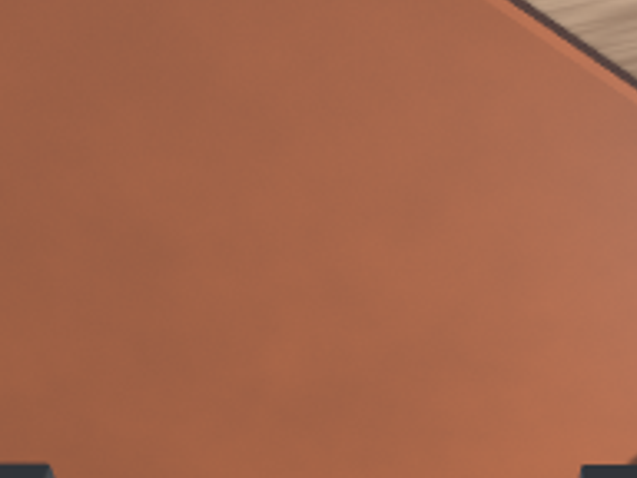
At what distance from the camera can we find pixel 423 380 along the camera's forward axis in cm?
23.4

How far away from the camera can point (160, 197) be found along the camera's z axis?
20.7cm

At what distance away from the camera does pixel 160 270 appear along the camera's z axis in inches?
8.62

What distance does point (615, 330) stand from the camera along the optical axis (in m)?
0.221

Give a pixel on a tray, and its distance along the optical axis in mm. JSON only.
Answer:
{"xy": [48, 207], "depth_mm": 211}
